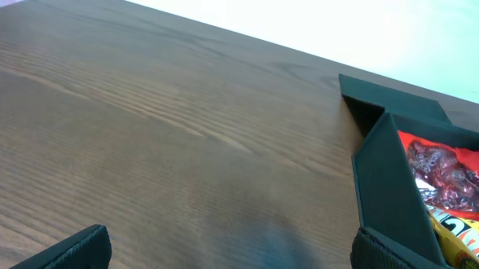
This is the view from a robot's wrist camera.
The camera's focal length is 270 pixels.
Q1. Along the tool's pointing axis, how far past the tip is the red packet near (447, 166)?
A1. About 17 centimeters

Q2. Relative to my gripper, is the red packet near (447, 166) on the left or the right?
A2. Right

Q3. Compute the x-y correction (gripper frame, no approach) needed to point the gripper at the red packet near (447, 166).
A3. 23 centimeters to the right, then 7 centimeters down

